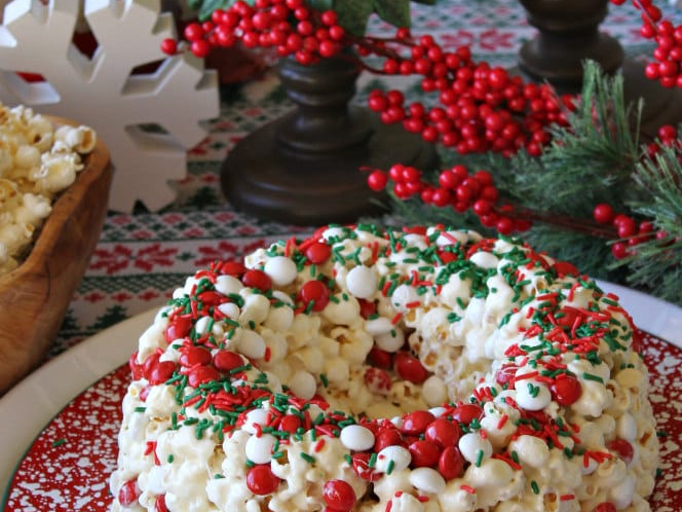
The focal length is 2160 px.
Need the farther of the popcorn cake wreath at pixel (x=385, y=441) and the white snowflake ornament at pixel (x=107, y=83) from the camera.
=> the white snowflake ornament
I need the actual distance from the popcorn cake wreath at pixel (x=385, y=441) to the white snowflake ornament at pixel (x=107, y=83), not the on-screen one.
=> 42.6 cm
